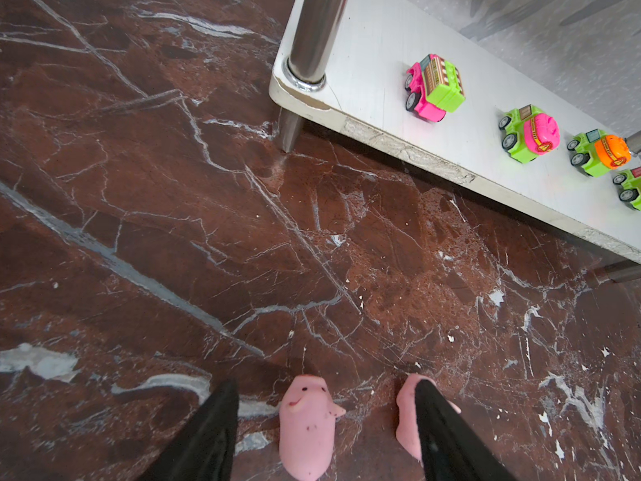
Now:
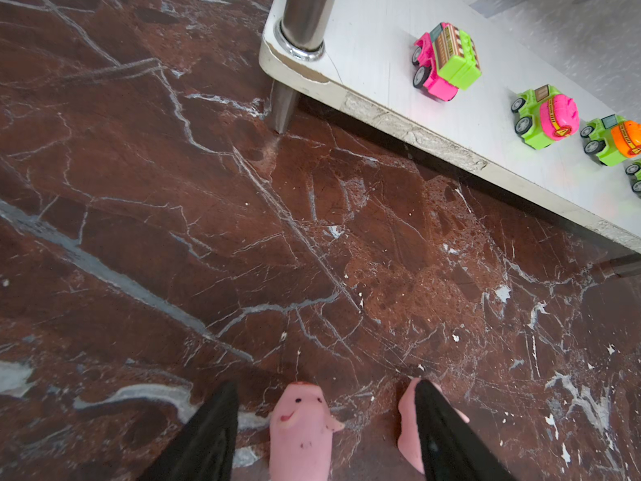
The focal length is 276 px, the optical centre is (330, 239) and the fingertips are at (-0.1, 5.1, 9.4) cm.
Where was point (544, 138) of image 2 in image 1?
[529, 153]
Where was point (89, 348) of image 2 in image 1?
[124, 341]
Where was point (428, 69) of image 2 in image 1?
[418, 95]
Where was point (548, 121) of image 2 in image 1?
[531, 137]
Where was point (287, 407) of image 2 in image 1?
[294, 394]
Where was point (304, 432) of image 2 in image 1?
[310, 416]
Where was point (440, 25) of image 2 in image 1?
[428, 57]
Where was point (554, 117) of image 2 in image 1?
[536, 134]
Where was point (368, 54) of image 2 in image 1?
[364, 82]
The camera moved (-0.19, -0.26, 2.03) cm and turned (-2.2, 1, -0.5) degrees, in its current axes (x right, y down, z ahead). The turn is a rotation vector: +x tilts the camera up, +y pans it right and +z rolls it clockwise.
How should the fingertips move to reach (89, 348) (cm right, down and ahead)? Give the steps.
Same point in image 1: (124, 341)
Lens distortion: small
With the camera's turn undone = (124, 341) rotated by (2.2, -1, 0.5) degrees = (118, 329)
Disparity in x = 118 - 89 = 29 px
Pixels from centre = 118 - 330 = -212 px
Depth = (focal length * move right - pixels from centre * move ahead) / disparity = (276 * (-0.19) - (-212) * 2.03) / 29 = (-52.44 - (-430.36)) / 29 = 377.92 / 29 = 13.0 cm
Right of the camera: about -11.4 cm
Down from the camera: about 4.8 cm
From the fingertips = (right, down, depth) - fingertips = (-11.4, 4.8, 13.0) - (-0.1, 5.1, 9.4) = (-11.3, -0.3, 3.6) cm
Between the fingers? no
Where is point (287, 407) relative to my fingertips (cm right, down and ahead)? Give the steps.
Same point in image 1: (294, 394)
Lens distortion: small
With the camera's turn undone = (294, 394) rotated by (2.2, -1, 0.5) degrees = (289, 380)
Disparity in y = 380 - 407 = -27 px
Pixels from centre = 380 - 239 = 141 px
Depth = (focal length * move down - pixels from centre * move ahead) / disparity = (276 * (-0.26) - 141 * 2.03) / (-27) = (-71.76 - 286.23) / (-27) = -357.99 / (-27) = 13.3 cm
Right of the camera: about -2.1 cm
Down from the camera: about 7.6 cm
From the fingertips = (right, down, depth) - fingertips = (-2.1, 7.6, 13.3) - (-0.1, 5.1, 9.4) = (-2.0, 2.5, 3.9) cm
Between the fingers? no
